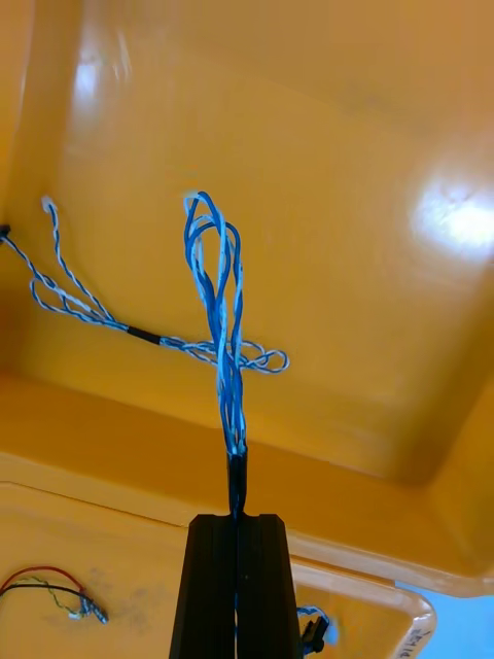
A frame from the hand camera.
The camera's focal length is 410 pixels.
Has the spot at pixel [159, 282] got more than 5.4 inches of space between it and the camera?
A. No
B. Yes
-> B. Yes
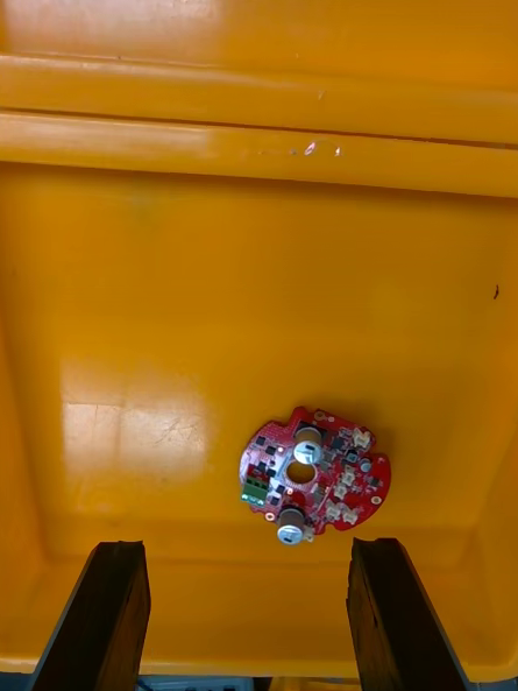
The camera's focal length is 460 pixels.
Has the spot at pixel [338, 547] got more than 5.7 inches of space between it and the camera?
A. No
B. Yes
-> B. Yes
